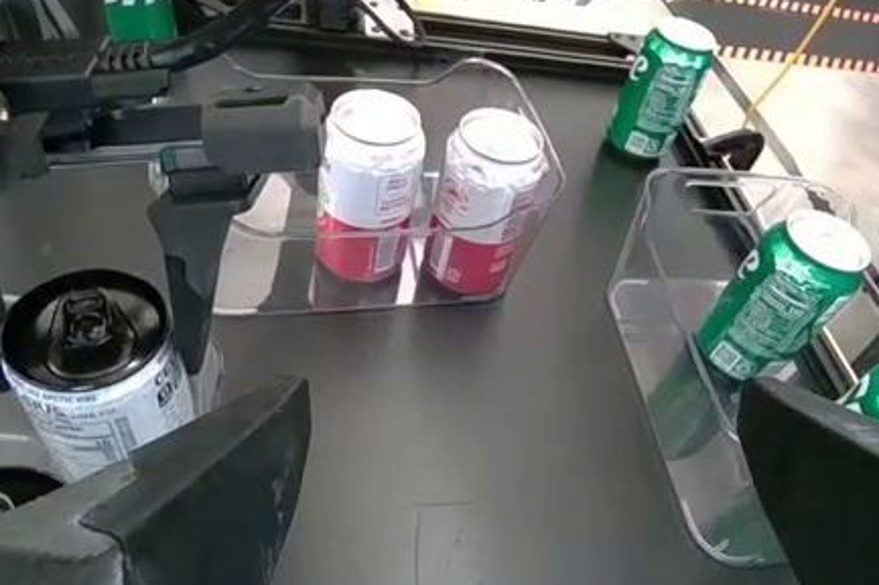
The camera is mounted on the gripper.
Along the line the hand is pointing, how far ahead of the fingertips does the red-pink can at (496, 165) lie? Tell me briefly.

Roughly 0.310 m ahead of the tips.

